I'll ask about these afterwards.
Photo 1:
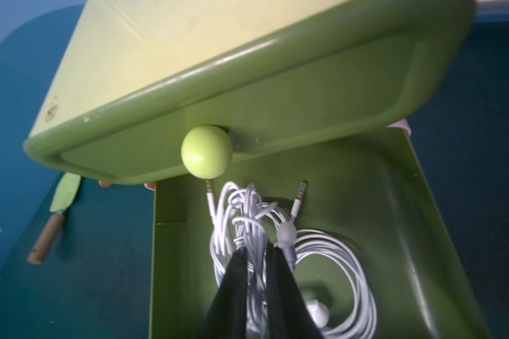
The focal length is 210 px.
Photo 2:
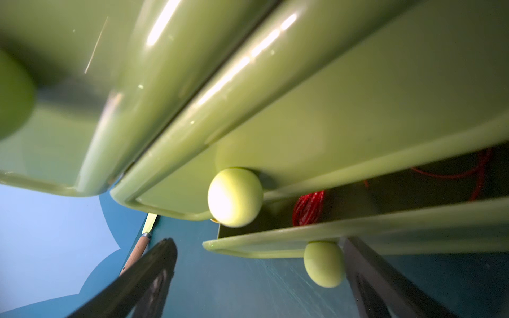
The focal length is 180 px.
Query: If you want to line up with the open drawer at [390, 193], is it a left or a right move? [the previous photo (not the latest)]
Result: right
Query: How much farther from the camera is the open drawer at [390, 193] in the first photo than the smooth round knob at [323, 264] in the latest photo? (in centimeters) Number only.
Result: 6.0
